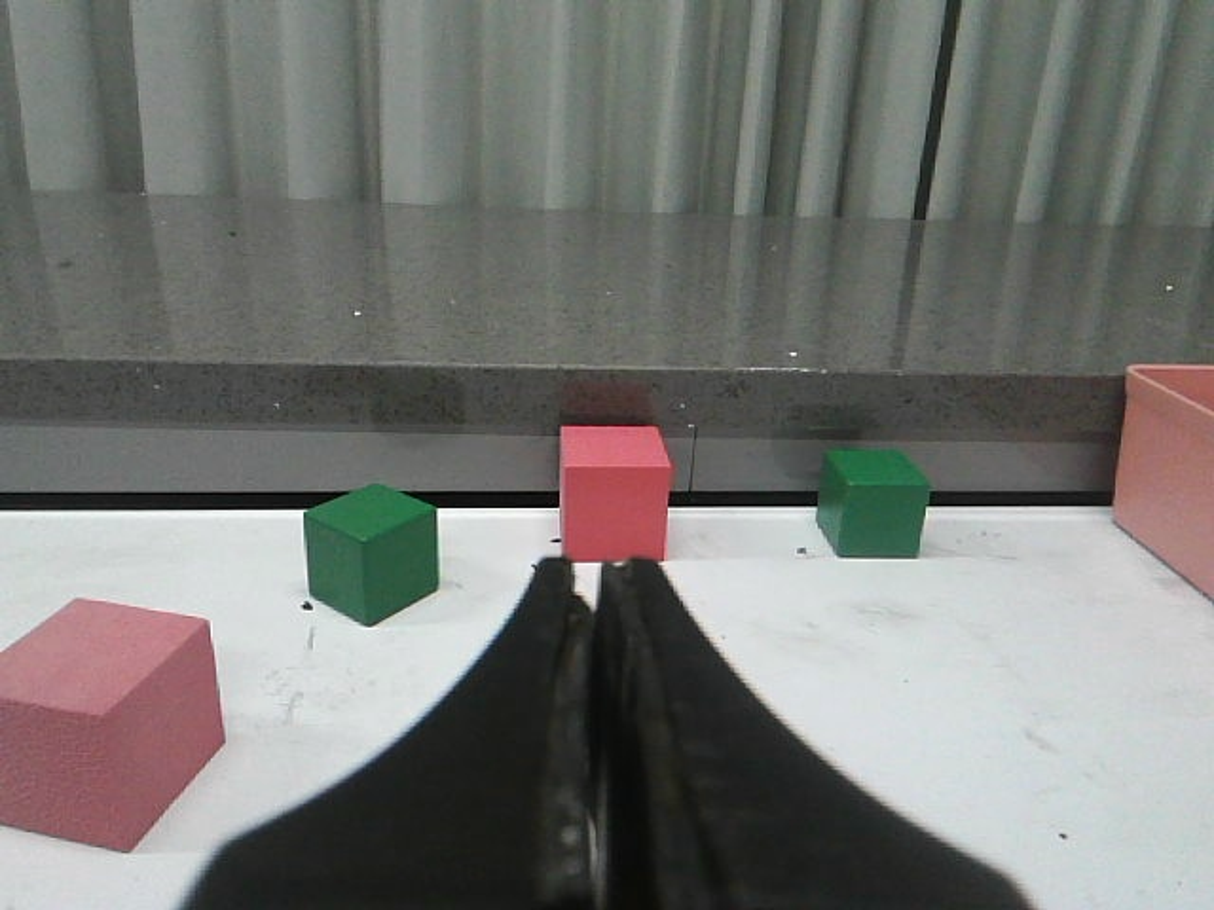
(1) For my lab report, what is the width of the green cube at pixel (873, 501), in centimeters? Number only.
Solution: 6.2
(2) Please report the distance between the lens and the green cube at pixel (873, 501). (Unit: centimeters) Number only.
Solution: 53.6
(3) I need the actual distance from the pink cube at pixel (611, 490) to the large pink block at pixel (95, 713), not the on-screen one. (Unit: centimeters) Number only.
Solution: 27.3
